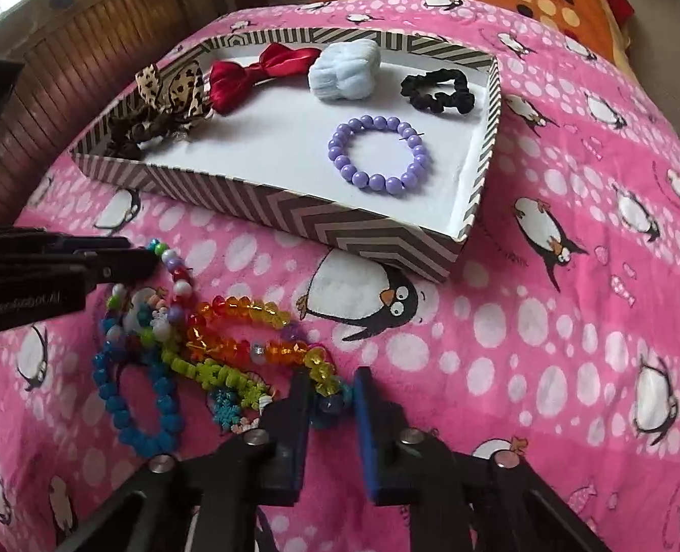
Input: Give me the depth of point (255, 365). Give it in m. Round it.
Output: 0.13 m.
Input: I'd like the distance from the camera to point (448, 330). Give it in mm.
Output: 131 mm.
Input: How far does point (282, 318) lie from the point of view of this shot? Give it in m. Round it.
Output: 0.14 m.
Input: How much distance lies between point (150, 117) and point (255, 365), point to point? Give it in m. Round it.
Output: 0.25 m.
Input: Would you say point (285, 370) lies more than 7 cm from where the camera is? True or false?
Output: True.
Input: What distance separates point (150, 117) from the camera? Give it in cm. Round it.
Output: 22 cm.
